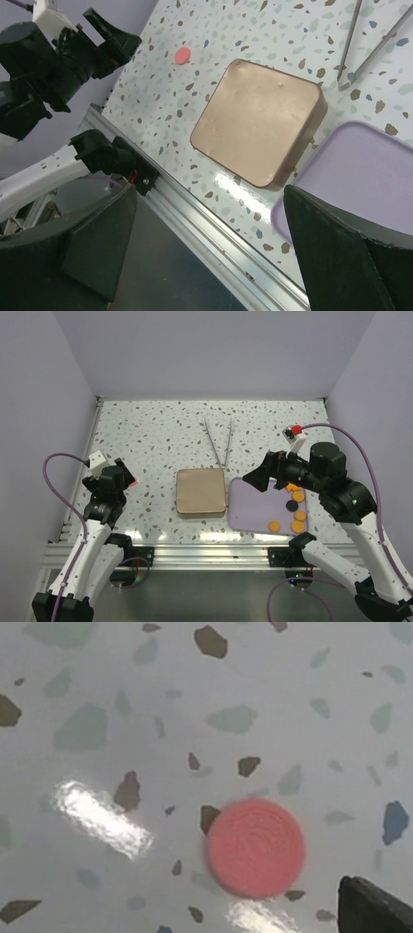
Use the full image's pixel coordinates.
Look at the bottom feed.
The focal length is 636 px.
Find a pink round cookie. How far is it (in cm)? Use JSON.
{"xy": [256, 846], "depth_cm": 28.3}
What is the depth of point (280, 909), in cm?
28.1
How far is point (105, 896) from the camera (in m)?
0.274
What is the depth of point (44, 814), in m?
0.281
